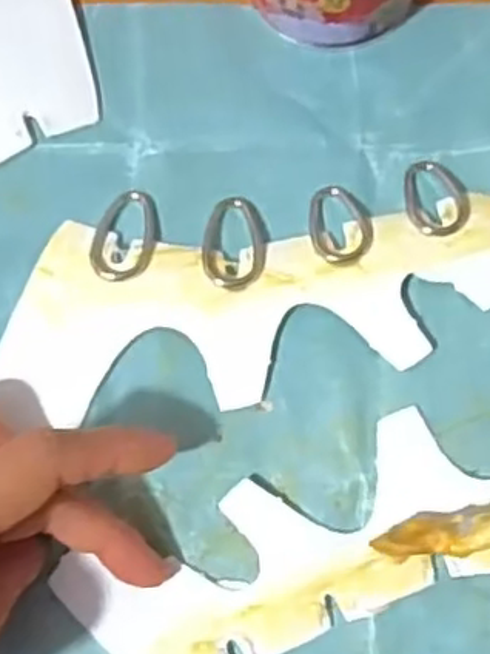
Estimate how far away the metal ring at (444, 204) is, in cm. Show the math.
Opposite edges: (436, 161), (436, 237)
Real span ≈ 2.6 cm
Apparent span = 237 - 161 = 76 px
Focal length ≈ 920 px
Depth = focal length × real span / apparent span = 920 × 2.6 / 76 = 31.5 cm
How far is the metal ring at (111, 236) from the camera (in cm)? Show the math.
Opposite edges: (125, 191), (125, 281)
Real span ≈ 3.1 cm
Apparent span = 281 - 191 = 90 px
Depth = focal length × real span / apparent span = 920 × 3.1 / 90 = 31.7 cm
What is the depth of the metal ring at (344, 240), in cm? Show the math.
Opposite edges: (340, 186), (340, 266)
Real span ≈ 2.7 cm
Apparent span = 266 - 186 = 80 px
Depth = focal length × real span / apparent span = 920 × 2.7 / 80 = 31.1 cm
